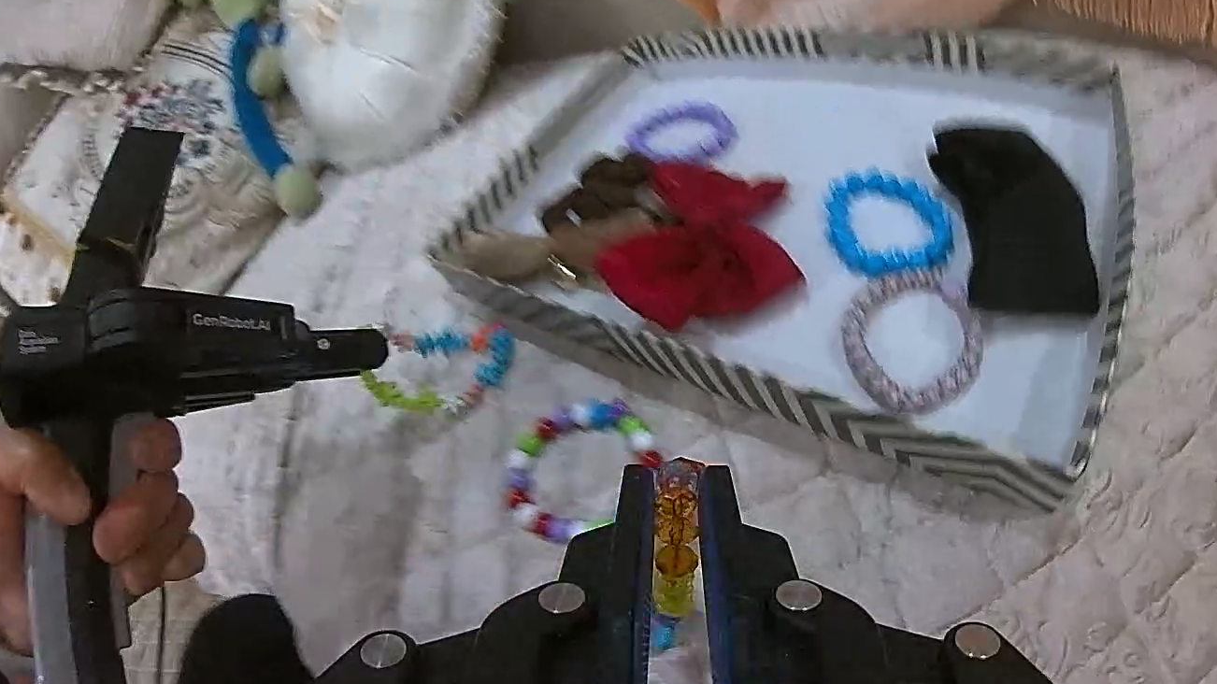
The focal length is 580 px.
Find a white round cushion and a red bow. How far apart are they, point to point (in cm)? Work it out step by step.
White round cushion: at (390, 6), depth ≈ 43.1 cm
Red bow: at (712, 263), depth ≈ 23.7 cm
Difference across the image ≈ 39.2 cm
Depth difference = 43.1 - 23.7 = 19.4 cm
Straight-line distance = sqrt(difference across the image^2 + depth difference^2) = sqrt(39.2^2 + 19.4^2) = 43.7 cm
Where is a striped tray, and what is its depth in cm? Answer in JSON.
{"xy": [1019, 435], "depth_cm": 16.7}
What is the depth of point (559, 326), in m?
0.259
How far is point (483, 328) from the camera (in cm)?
30.7
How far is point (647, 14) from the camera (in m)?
0.503
